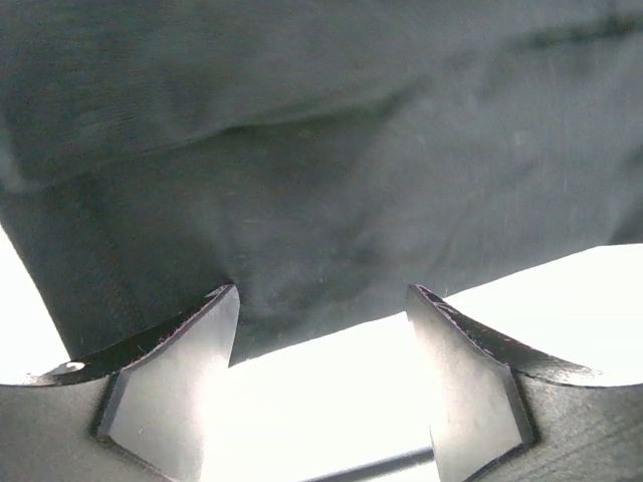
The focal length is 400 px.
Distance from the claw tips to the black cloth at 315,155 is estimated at 51 millimetres.
